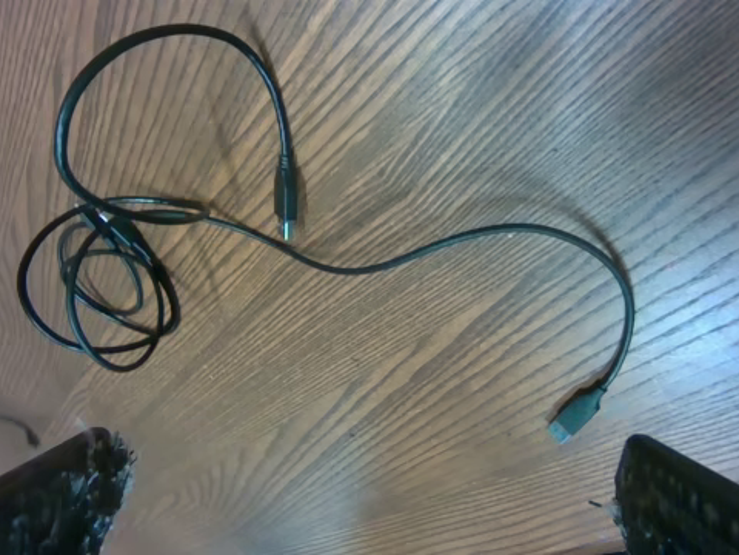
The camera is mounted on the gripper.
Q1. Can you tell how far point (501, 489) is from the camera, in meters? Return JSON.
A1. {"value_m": 0.353}

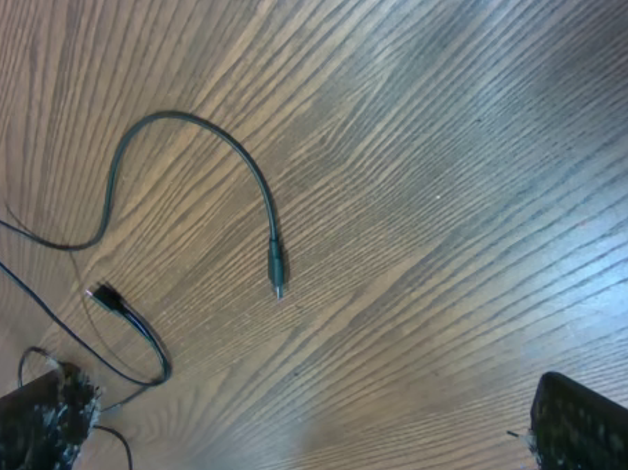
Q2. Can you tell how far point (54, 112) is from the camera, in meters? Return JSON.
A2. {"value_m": 0.342}

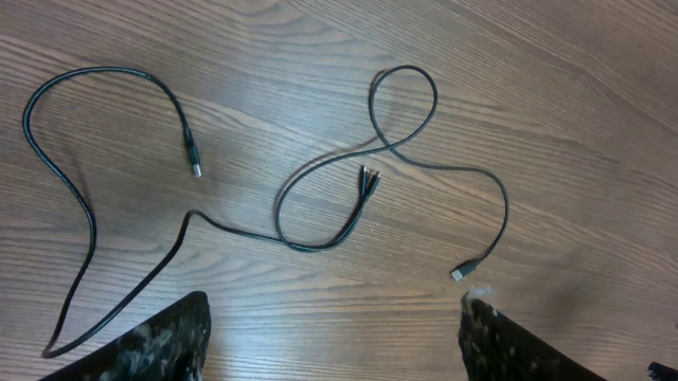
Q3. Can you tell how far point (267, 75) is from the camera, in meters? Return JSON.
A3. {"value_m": 0.374}

